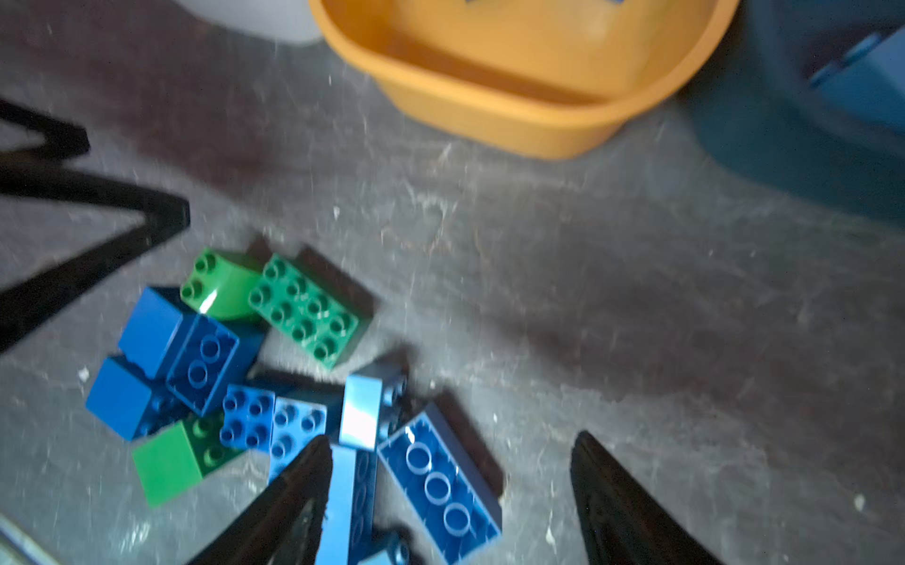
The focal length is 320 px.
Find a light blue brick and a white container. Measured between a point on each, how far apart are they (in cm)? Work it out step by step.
Light blue brick: pixel (422, 454), depth ~ 16.3 cm
White container: pixel (281, 20), depth ~ 17.6 cm
Difference in the image plane ~ 23.2 cm
Depth difference = 17.6 - 16.3 = 1.3 cm
Distance = sqrt(difference in the image plane**2 + depth difference**2) = sqrt(23.2**2 + 1.3**2) = 23.2 cm
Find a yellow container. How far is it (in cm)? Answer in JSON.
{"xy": [526, 75], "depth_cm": 17.6}
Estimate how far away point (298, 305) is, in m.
0.179
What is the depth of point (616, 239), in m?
0.168
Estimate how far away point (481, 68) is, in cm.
18.1
